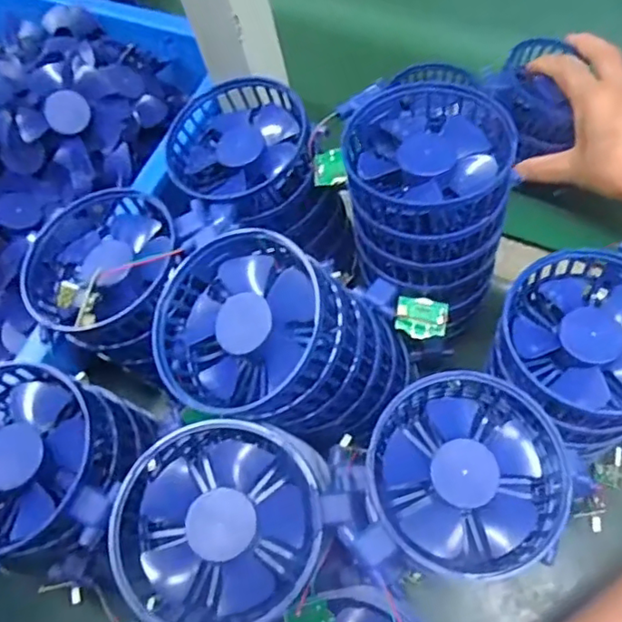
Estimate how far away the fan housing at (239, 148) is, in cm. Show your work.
Opposite edges: (166, 148), (307, 148)
Actual span ≈ 8.8 cm
Span in pixels = 307 - 166 = 141 px
Focal length ≈ 580 px
Depth = focal length * actual span / span in pixels = 580 * 8.8 / 141 = 36.2 cm
